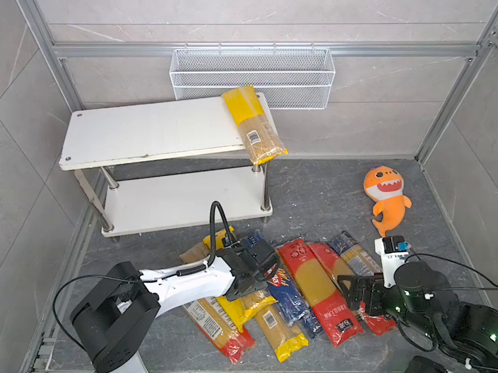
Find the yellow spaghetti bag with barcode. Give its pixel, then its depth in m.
(262, 143), 0.730 m
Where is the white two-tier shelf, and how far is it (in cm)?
(162, 168), 121.0 cm
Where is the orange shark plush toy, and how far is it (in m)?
(384, 185), 1.046 m
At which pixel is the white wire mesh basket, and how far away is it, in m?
(304, 84), 0.899 m
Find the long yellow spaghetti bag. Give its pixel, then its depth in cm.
(285, 338), 80.8 cm
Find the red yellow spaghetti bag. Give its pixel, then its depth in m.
(337, 317), 0.807 m
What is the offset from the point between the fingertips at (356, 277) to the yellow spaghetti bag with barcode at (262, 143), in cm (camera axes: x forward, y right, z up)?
1.6, -20.0, 28.6
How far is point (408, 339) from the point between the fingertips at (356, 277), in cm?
14.9
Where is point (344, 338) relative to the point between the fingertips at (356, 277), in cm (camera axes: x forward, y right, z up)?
7.2, -0.3, -16.4
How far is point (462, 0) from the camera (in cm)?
86.4
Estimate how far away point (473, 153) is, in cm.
100.9
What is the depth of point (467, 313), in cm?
50.4
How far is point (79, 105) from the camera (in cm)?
106.9
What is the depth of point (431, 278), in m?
0.496
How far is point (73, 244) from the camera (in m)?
1.062
